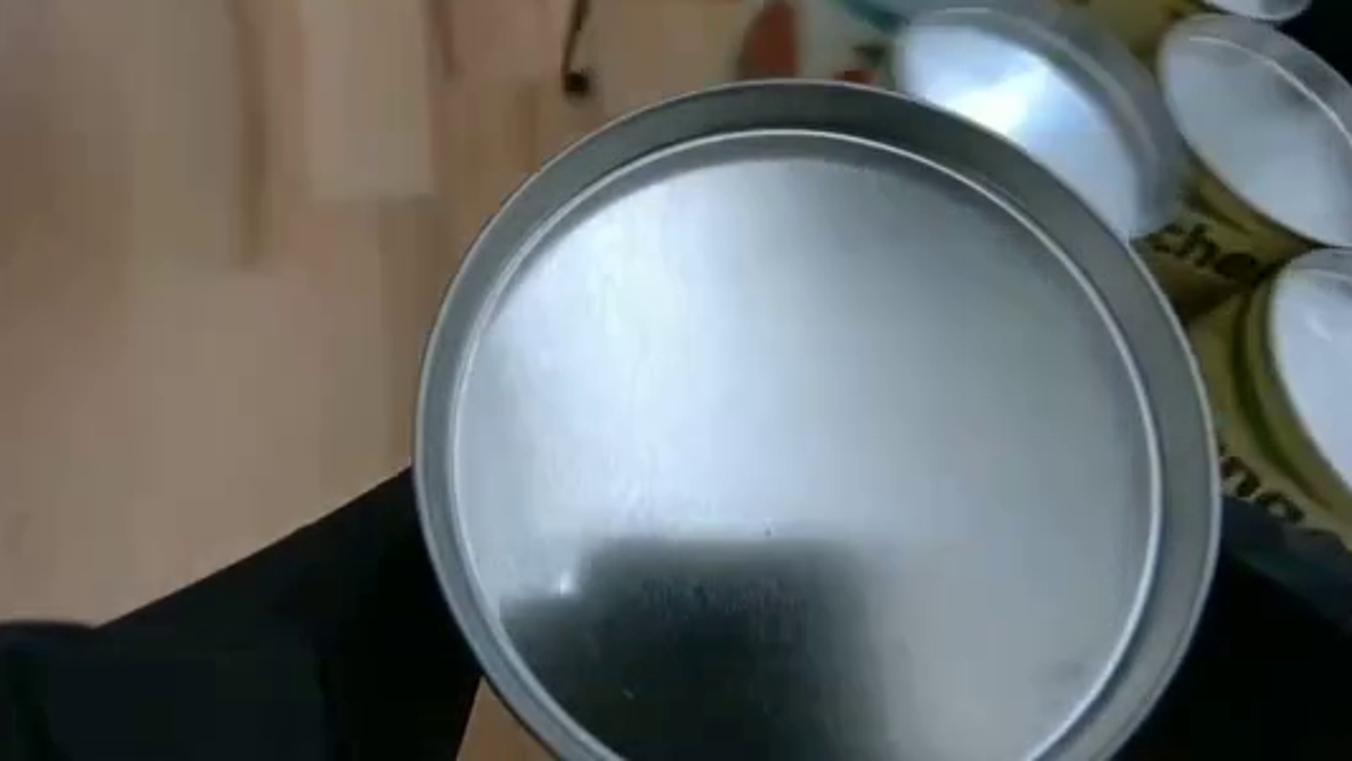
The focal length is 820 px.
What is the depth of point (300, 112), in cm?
28.6
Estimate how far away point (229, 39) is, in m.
0.290
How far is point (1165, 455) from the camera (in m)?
0.080
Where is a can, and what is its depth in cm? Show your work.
Location: (818, 407)
Endpoints: (417, 421), (1208, 421)
Size in pixels = 1208 - 417 = 791 px
Actual size ≈ 7.5 cm
Distance from the camera = focal length · actual size / size in pixels = 820 · 7.5 / 791 = 7.8 cm
